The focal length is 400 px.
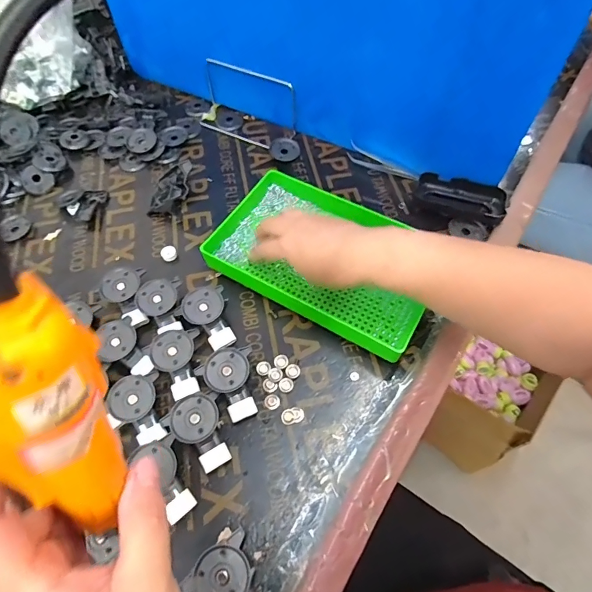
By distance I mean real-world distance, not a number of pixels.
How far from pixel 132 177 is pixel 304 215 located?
0.299 m

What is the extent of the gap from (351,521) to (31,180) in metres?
0.570

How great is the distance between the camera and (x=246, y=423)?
0.388 metres

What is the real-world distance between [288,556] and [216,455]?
0.333 ft

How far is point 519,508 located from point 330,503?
865 millimetres

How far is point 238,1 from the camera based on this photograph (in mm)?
525

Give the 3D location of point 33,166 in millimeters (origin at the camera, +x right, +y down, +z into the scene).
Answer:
(-356, -176, 548)

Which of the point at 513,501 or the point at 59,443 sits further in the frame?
the point at 513,501

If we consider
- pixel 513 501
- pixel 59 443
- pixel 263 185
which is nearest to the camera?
pixel 59 443

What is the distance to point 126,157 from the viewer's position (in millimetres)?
578

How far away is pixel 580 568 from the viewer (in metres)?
0.877

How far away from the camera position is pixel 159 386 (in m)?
0.409

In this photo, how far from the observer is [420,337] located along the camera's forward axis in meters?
0.428

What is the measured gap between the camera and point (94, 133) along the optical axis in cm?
60.0

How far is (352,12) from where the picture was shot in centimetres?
49.3

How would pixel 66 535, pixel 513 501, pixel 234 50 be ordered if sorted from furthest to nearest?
pixel 513 501
pixel 234 50
pixel 66 535

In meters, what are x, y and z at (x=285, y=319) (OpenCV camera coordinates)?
(-0.012, 0.025, 0.446)

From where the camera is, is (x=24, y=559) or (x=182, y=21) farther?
(x=182, y=21)

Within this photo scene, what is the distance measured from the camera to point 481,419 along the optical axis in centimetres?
83.4

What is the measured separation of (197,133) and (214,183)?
10.8 centimetres

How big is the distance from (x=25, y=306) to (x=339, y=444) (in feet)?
1.049

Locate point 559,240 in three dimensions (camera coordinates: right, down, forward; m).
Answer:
(0.512, -0.107, 0.787)

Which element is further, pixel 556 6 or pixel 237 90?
pixel 237 90
